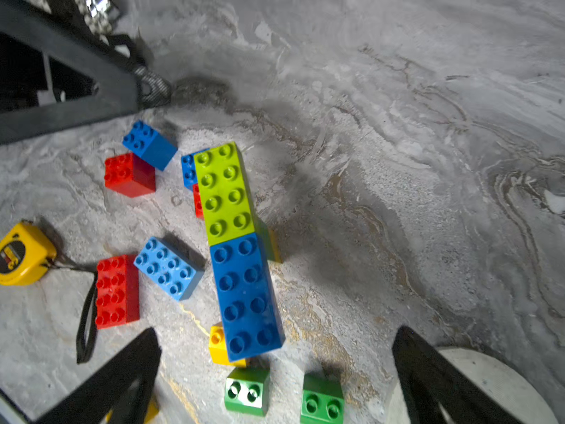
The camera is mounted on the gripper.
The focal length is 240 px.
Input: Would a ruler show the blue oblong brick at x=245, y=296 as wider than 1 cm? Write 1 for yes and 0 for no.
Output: 1
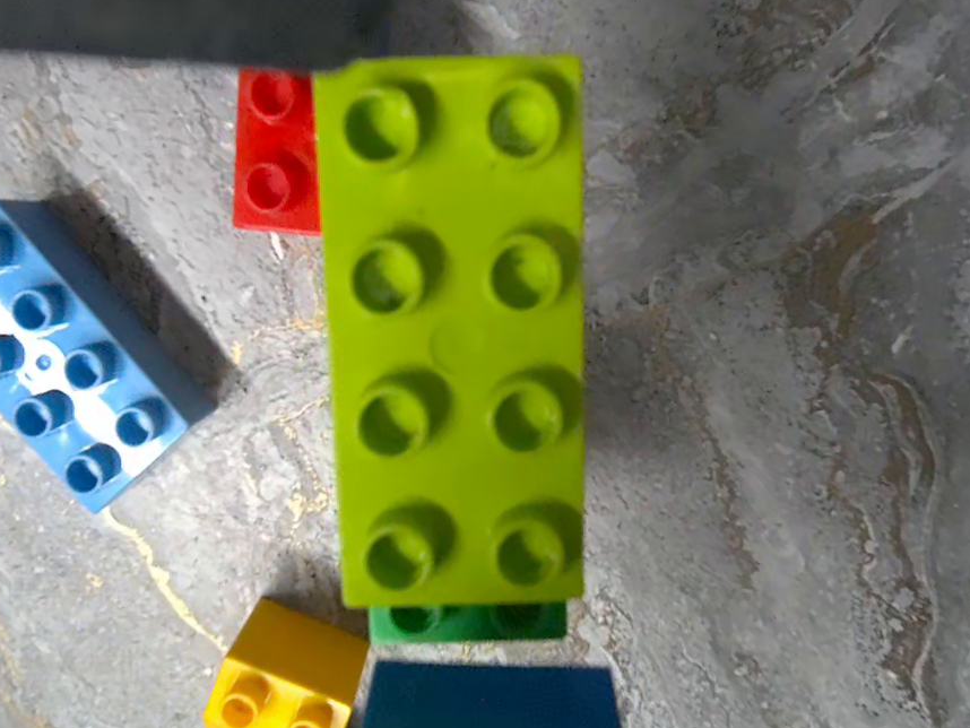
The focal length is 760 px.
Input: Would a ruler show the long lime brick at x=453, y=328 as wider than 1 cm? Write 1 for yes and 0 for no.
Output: 1
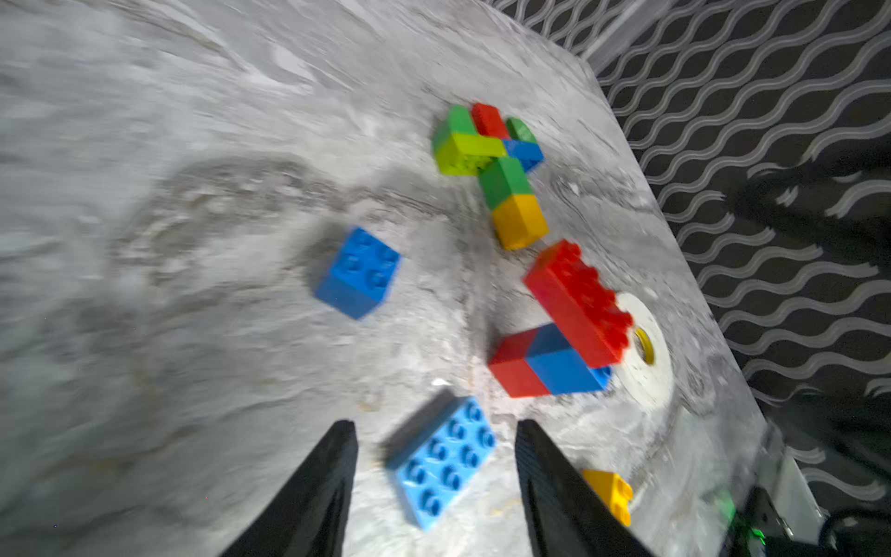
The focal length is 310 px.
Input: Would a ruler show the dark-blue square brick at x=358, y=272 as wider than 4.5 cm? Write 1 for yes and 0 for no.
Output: 0
